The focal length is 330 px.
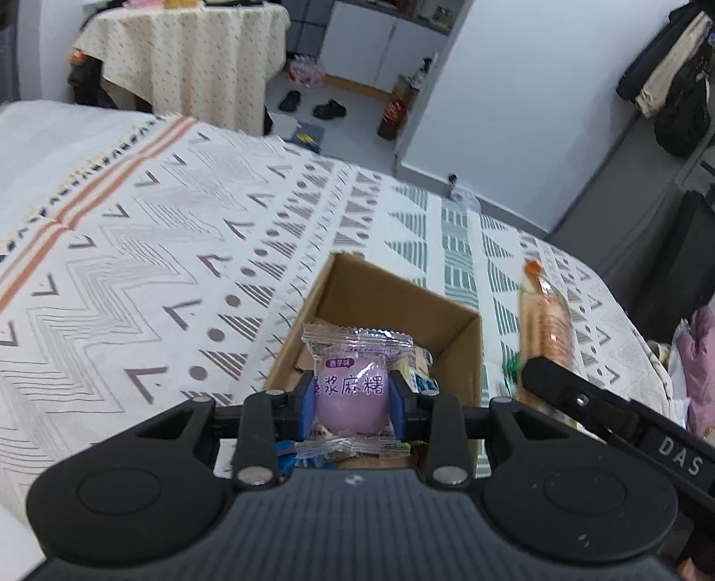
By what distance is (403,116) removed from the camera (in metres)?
1.666

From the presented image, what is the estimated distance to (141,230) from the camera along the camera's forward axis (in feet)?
1.225

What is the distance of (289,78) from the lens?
82.36 inches

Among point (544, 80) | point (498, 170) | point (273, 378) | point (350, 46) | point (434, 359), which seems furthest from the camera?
point (350, 46)

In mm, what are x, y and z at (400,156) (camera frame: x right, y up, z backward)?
(237, 708, -1542)

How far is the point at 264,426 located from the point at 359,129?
2017 millimetres

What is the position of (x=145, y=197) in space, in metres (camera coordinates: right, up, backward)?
(-0.312, 0.151, -0.414)

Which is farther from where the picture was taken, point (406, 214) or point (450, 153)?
point (450, 153)

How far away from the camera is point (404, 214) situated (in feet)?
1.839

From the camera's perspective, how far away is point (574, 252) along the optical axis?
1.355 metres

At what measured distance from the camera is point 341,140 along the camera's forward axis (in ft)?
5.437

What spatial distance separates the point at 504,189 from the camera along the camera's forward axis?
1.489 meters

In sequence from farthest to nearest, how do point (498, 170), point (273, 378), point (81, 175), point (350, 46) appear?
point (350, 46), point (498, 170), point (81, 175), point (273, 378)

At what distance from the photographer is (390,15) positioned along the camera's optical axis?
1757 millimetres

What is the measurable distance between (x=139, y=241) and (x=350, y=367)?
14.52 inches

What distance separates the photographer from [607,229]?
1131 mm

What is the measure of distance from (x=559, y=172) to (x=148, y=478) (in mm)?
1794

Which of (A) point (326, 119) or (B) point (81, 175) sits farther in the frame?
(A) point (326, 119)

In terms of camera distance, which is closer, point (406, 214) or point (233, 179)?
point (233, 179)

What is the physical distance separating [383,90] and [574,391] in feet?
8.924

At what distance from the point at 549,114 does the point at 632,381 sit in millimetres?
1262

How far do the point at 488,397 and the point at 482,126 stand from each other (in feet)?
4.422

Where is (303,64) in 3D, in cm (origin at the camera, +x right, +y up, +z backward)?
(-36.0, 171.7, -198.6)
